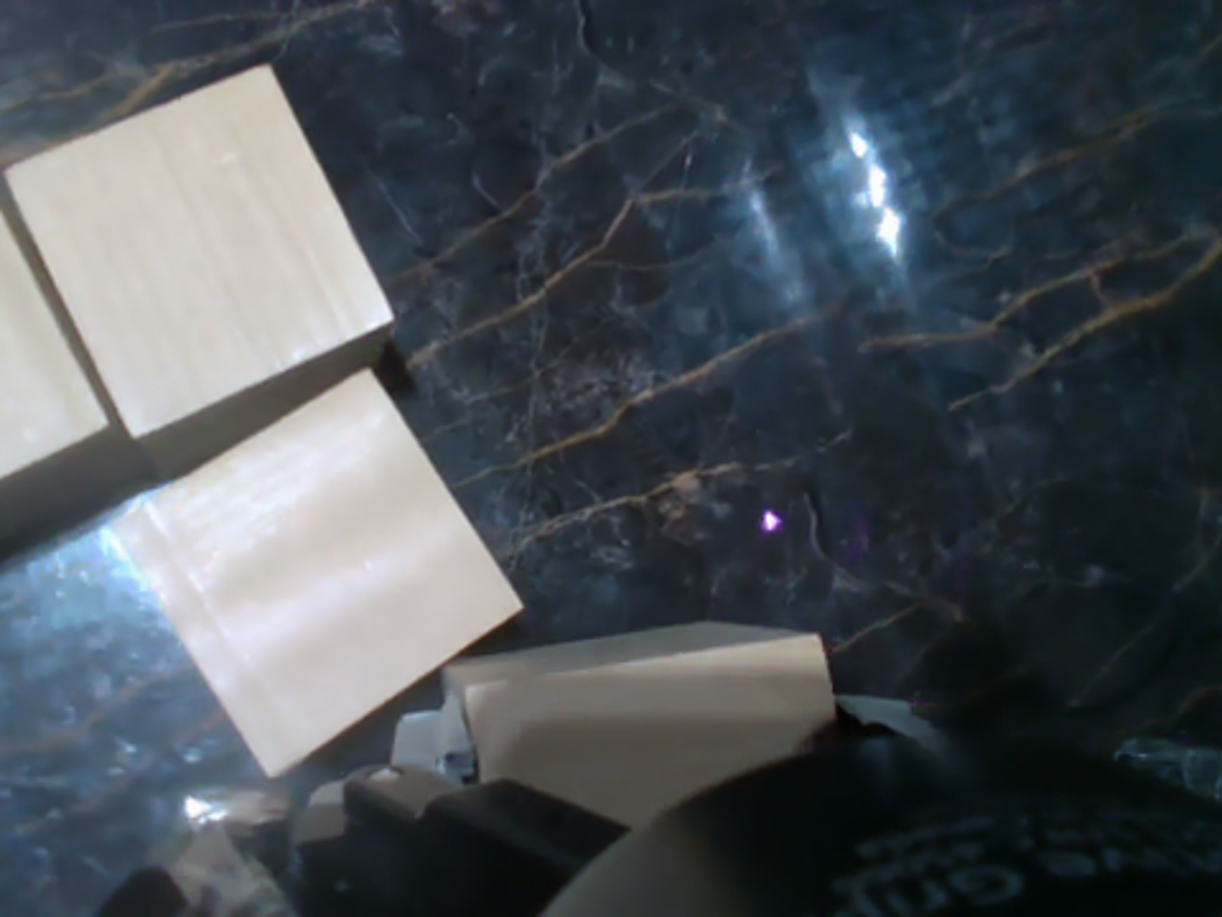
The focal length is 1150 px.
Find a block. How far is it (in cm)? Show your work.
Position in the image: (314, 561)
Edges: (188, 651), (443, 487)
Size in the image = √((443 − 188)² + (651 − 487)²) = 303 px
Physical size ≈ 5.9 cm
Depth = focal length × physical size ÷ size in the image = 1150 × 5.9 ÷ 303 = 22.4 cm
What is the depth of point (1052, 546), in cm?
30.6
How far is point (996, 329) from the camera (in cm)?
31.2
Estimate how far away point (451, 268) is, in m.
0.30
